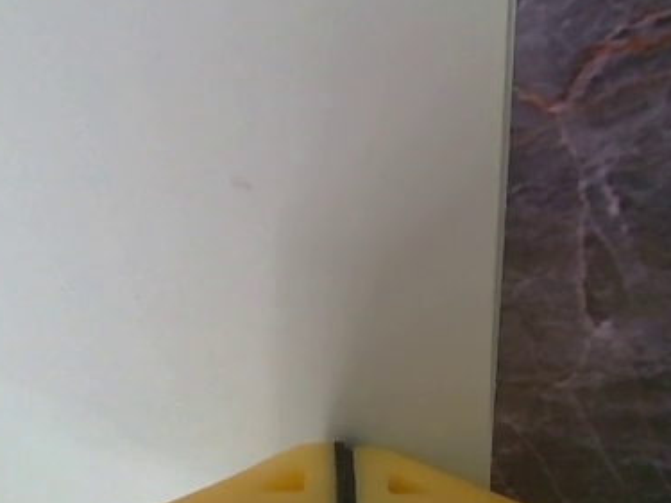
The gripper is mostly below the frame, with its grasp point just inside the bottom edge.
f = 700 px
Prompt: fingertips—the paper at (x=190, y=34) distance?
Response: 6.1 cm

